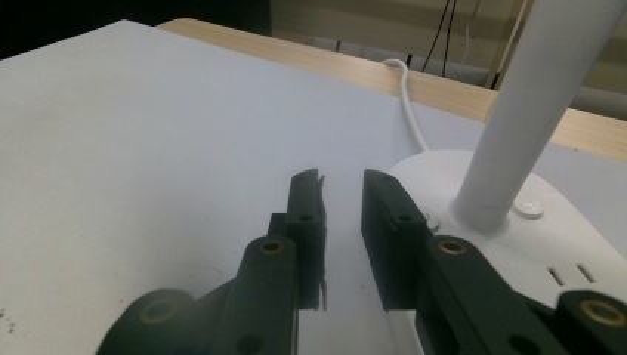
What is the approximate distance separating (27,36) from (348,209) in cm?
74.6

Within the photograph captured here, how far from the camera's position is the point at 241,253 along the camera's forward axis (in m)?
0.18

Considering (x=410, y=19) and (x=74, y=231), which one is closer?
(x=74, y=231)

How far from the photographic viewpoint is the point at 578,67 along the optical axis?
0.10m

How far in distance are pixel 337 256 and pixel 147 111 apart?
228 millimetres

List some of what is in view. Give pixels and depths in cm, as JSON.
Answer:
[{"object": "small round button", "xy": [530, 209], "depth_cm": 15.3}]

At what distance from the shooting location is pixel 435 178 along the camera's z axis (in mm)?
174

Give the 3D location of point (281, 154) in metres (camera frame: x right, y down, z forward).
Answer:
(-0.023, -0.017, 0.241)

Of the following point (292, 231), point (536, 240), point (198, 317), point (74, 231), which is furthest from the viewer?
point (74, 231)

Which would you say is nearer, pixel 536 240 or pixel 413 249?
pixel 413 249

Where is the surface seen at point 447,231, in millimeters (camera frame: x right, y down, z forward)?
(62, 25, 147)

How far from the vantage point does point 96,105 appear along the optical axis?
305mm

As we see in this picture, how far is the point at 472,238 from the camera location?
5.65 inches

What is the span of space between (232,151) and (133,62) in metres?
0.23

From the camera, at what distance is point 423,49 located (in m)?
1.35

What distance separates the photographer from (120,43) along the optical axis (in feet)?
1.38

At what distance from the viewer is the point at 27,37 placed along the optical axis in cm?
60.3

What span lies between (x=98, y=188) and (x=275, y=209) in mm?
127
